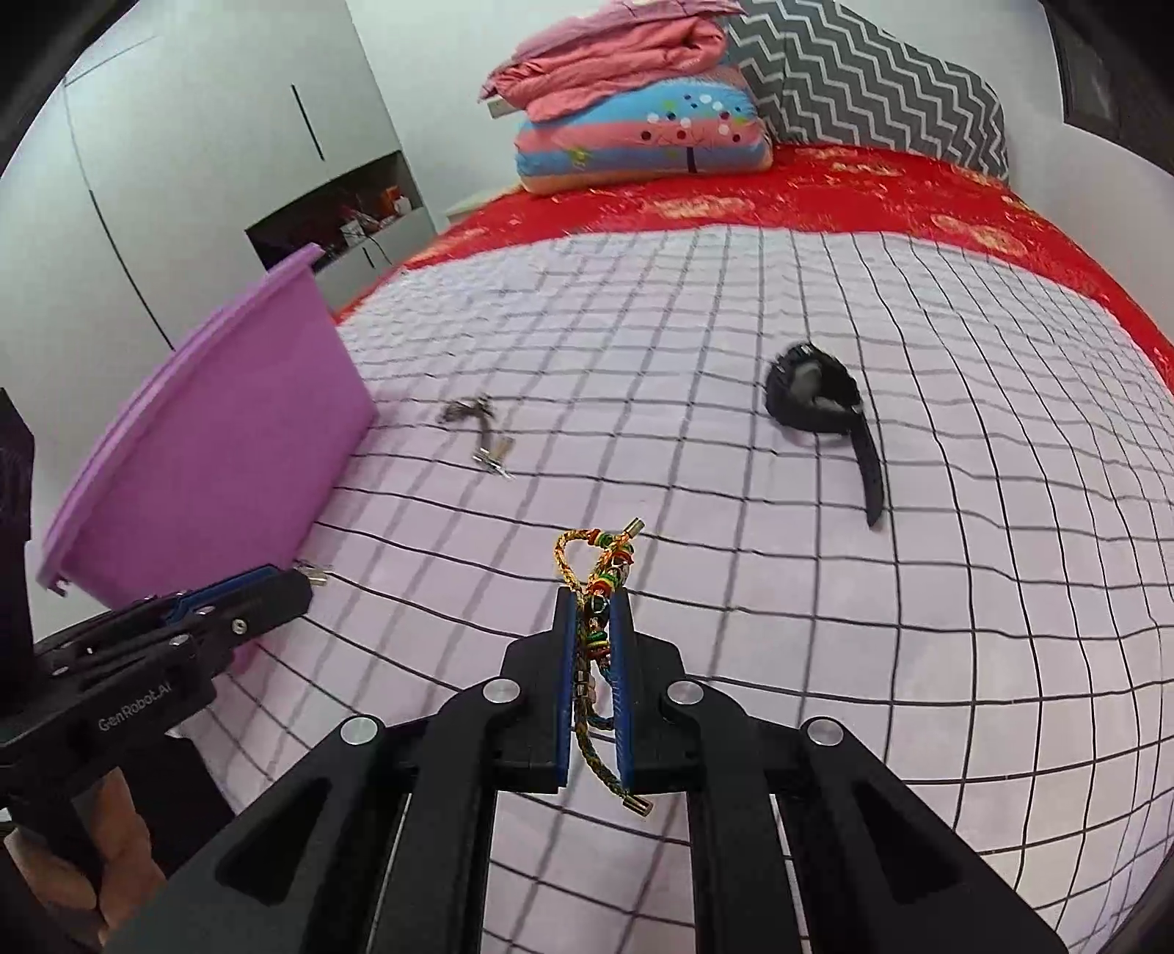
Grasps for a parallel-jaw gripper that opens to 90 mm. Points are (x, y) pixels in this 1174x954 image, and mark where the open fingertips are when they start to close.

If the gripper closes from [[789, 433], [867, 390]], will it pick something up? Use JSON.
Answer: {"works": true}

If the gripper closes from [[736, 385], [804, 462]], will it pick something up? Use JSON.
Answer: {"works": false, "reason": "slips"}

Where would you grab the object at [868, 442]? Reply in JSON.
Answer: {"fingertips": [[777, 427], [864, 388]]}

